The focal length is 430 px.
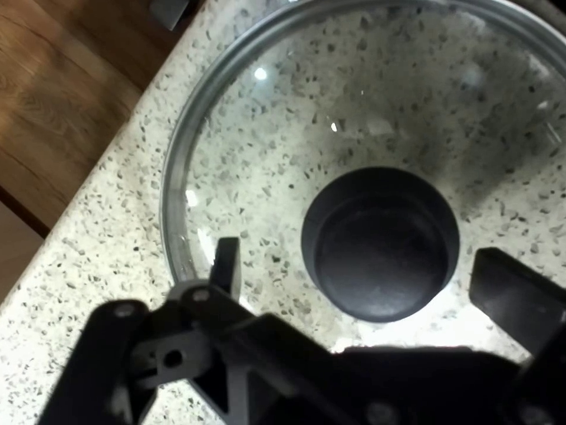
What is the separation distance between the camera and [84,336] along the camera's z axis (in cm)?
9.7

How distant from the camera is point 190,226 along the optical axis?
0.683 ft

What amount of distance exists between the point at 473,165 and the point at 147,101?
0.487ft

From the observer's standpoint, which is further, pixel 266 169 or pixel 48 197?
pixel 48 197

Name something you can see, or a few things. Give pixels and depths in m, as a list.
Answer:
- black round knob [381, 260]: 0.142 m

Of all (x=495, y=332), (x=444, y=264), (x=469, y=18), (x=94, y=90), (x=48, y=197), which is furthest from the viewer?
(x=48, y=197)

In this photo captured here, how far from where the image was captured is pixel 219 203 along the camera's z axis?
20.3 cm

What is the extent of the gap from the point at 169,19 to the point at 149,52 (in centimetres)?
13.4

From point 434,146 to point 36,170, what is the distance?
1.272m

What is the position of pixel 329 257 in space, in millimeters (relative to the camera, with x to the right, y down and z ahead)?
(15, 15, 144)

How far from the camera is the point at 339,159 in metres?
0.189

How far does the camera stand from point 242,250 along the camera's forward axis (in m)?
0.206

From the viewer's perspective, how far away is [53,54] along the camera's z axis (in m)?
1.130

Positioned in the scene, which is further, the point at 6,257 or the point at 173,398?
the point at 6,257

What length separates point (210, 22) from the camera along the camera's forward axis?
0.624 ft

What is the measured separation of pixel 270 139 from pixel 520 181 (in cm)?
10.5

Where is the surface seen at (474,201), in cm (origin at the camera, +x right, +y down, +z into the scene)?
(8.0, -0.5, 18.2)

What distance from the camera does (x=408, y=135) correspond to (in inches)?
7.14
